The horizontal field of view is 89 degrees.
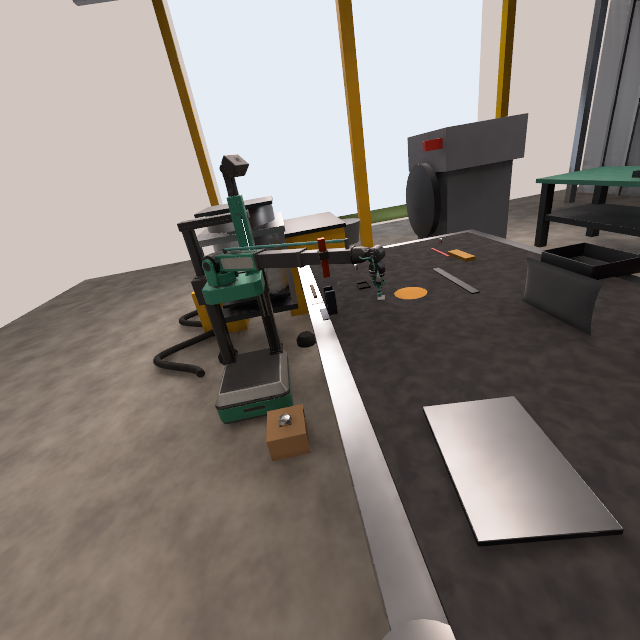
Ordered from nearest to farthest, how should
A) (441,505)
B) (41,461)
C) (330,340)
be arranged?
(441,505) → (330,340) → (41,461)

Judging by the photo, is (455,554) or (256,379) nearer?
(455,554)

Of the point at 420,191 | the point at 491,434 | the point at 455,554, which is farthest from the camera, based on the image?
the point at 420,191

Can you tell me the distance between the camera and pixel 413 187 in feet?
10.636

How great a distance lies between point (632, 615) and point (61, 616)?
1.863m

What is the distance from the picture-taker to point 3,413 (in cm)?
272.9

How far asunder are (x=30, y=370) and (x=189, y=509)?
2.992m

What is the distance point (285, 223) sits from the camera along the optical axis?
3815mm

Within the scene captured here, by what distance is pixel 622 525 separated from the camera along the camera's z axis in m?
0.515

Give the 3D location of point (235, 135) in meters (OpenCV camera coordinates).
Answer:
(-1.720, -3.755, 6.612)

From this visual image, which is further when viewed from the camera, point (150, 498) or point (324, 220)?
point (324, 220)

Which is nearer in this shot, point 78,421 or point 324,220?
point 78,421

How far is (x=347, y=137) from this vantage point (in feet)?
22.606

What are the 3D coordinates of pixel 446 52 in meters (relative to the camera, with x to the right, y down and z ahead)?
(2.531, -5.352, 6.499)

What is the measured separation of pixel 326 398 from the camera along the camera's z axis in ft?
7.344

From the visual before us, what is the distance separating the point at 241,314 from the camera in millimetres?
2797

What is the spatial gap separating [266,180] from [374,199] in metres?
2.467

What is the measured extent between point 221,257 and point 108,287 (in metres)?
5.567

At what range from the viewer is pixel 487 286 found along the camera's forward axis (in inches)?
55.40

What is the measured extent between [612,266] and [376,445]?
1.256 metres

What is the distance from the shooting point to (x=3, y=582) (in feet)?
4.773

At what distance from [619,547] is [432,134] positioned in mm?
3121

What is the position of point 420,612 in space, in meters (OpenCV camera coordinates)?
(0.144, 0.418, 0.465)
